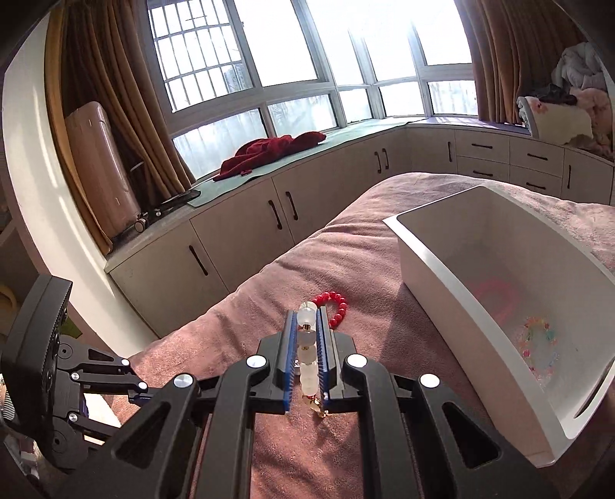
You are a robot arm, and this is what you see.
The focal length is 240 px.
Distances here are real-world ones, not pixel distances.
Length of the straight line joining the spot at (349, 445) and the spot at (387, 380)?
Roughly 171mm.

Depth reading at the spot at (387, 380)?
Somewhere near 66mm.

The spot at (332, 402) from the spot at (431, 96), distance?
Roughly 2285mm in a straight line.

Which is more close to camera, the spot at (191, 352) or the spot at (431, 96)?
The spot at (191, 352) is nearer the lens.

